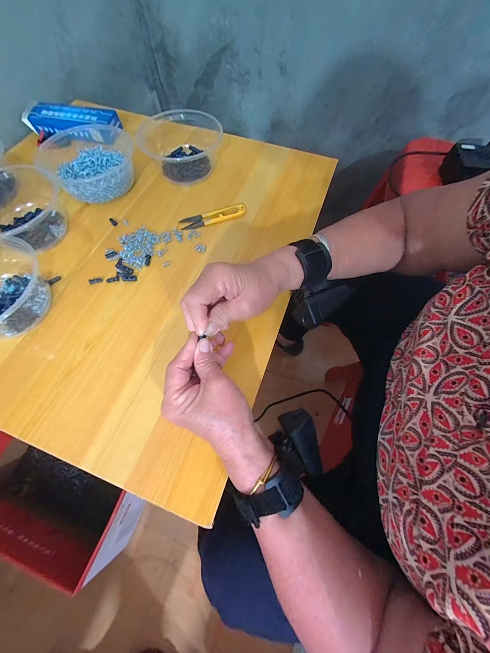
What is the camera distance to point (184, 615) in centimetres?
56.0

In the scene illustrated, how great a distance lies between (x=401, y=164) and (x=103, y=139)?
2.031 feet

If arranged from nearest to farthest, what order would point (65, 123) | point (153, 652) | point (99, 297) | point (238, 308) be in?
point (238, 308)
point (99, 297)
point (65, 123)
point (153, 652)

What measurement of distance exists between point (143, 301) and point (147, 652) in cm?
77.8

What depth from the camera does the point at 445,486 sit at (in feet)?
0.52

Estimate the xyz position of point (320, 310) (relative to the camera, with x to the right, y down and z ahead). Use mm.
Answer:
(83, -17, 264)

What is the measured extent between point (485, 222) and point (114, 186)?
1.547 feet

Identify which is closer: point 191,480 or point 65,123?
point 191,480

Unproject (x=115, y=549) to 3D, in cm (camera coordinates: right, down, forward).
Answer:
(-28.1, 48.3, 52.4)

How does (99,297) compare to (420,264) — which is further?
(99,297)

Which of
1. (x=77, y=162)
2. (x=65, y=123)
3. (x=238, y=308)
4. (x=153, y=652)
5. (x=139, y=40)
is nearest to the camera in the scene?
(x=238, y=308)

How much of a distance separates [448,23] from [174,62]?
656 millimetres

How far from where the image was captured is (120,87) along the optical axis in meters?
0.65

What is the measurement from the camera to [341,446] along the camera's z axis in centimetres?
48.0

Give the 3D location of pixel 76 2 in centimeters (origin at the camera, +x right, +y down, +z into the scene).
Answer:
(-34.8, -67.1, 50.1)

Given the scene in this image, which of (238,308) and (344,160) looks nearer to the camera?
(238,308)

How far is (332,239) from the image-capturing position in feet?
0.92

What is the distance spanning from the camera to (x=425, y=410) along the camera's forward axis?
19.4cm

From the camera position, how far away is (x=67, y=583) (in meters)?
0.44

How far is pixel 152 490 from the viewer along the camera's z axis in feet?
0.78

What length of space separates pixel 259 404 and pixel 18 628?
2.464ft

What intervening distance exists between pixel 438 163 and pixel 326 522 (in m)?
0.70

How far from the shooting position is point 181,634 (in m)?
0.55
